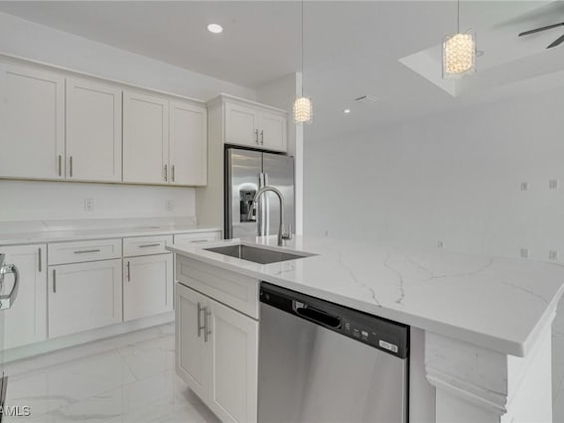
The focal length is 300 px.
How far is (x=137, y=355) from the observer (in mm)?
2402

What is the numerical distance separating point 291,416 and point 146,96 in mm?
3074

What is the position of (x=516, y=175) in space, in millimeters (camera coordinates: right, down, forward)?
(3585, -554, 4667)

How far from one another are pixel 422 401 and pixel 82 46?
3.78 meters

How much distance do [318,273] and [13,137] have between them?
2705mm

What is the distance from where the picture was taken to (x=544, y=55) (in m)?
3.78

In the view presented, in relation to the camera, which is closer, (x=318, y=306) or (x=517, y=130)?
(x=318, y=306)

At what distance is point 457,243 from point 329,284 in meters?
5.20

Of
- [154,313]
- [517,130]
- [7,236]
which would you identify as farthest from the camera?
[517,130]

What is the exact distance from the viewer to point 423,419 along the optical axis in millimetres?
777

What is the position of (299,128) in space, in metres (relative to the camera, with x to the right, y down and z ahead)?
(0.22, -1.05, 3.85)

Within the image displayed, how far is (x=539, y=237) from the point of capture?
14.8 ft

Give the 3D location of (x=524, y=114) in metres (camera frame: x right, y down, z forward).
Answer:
(3.64, -1.45, 4.58)

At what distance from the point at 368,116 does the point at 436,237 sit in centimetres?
254

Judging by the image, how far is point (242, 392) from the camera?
134 centimetres

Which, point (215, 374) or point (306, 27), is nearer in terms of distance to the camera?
point (215, 374)

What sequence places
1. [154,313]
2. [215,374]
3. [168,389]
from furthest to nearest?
[154,313] → [168,389] → [215,374]

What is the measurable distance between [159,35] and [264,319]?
2.90 meters

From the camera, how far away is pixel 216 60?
3.38 metres

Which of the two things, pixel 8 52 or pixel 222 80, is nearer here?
pixel 8 52

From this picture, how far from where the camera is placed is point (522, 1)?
2553 mm

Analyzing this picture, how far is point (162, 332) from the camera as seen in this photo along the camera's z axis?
2.85 m

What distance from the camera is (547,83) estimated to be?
4.24 m
